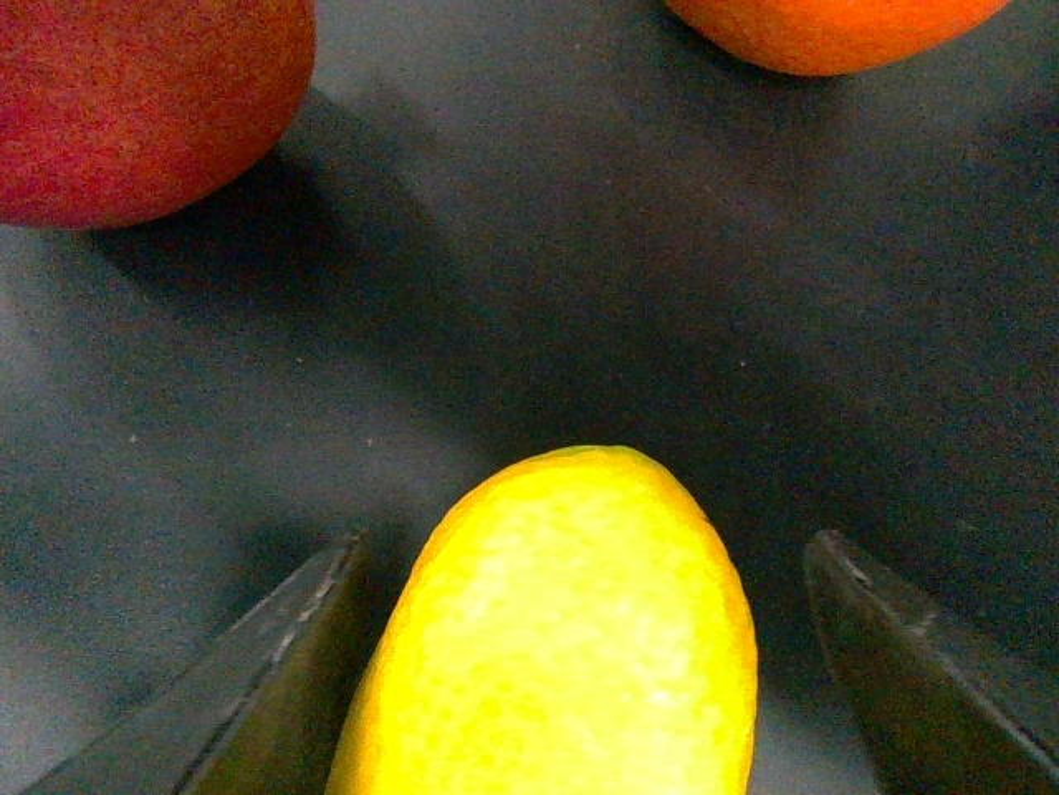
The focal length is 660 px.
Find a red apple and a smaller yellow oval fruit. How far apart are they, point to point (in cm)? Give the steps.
Red apple: at (141, 103), depth: about 8.5 cm
Smaller yellow oval fruit: at (568, 650), depth: about 7.0 cm
Gap in the image plane: about 8.5 cm
Depth gap = 8.5 - 7.0 = 1.5 cm
Straight-line distance = sqrt(gap in the image plane^2 + depth gap^2) = sqrt(8.5^2 + 1.5^2) = 8.6 cm
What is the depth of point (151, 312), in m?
0.127
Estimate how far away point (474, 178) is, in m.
0.140
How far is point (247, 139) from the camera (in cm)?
10.5
